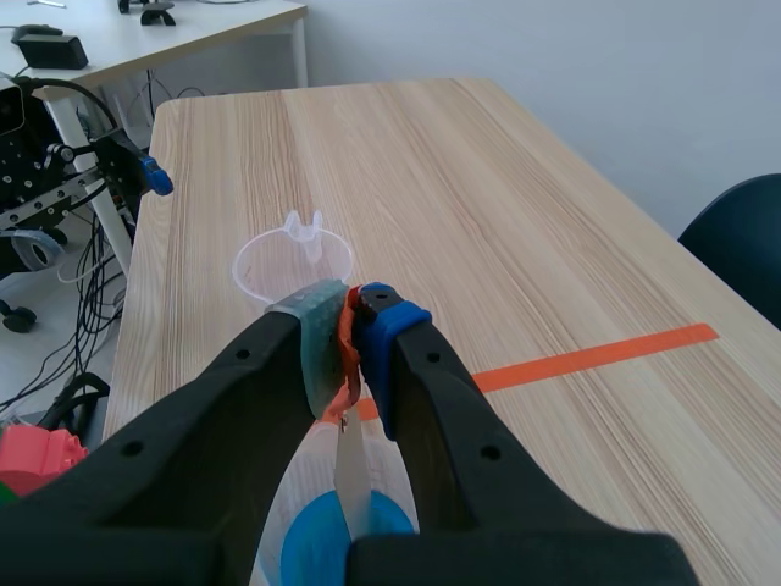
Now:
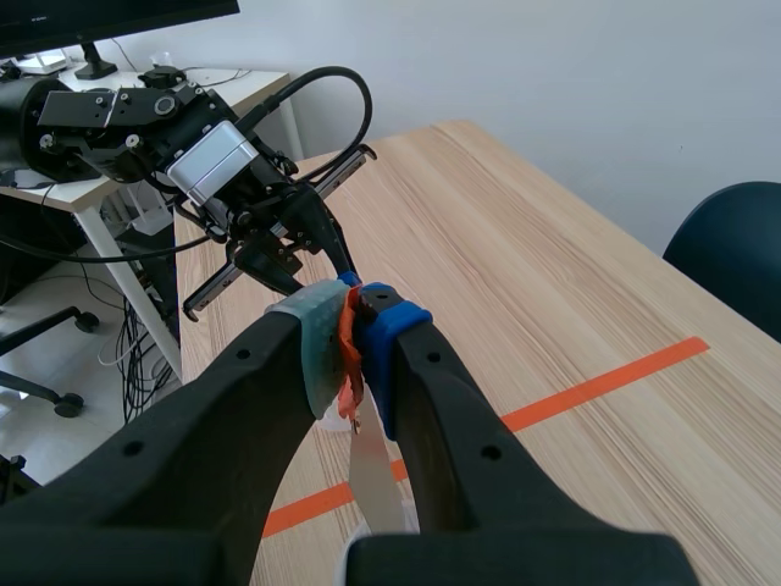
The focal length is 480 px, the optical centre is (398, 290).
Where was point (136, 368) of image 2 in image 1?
[97, 292]
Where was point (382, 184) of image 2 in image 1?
[386, 122]
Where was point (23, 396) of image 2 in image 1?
out of view
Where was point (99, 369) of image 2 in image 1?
[57, 287]
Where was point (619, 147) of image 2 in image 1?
[640, 137]
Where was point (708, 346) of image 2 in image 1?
[717, 335]
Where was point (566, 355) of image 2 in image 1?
[562, 321]
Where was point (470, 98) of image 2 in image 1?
[494, 60]
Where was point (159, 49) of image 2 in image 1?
out of view
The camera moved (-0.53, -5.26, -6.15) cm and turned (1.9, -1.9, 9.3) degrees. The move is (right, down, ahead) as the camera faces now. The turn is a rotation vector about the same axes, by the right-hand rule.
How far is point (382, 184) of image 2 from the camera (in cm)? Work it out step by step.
Same point in image 1: (386, 122)
Lens distortion: small
With the camera's turn undone = (386, 122) rotated by (-1.9, 1.9, -9.3) degrees = (377, 143)
Shift in y = 143 - 184 = -41 px
Pixels from centre = 143 - 290 = -147 px
Depth = (focal length * move down - pixels from centre * move ahead) / shift = (480 * (-5.26) - (-147) * (-6.15)) / (-41) = (-2524.8 - 904.05) / (-41) = -3428.85 / (-41) = 83.6 cm
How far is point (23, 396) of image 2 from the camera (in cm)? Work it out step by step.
Same point in image 1: out of view, so can't triangulate
Estimated depth ~ 154.3 cm
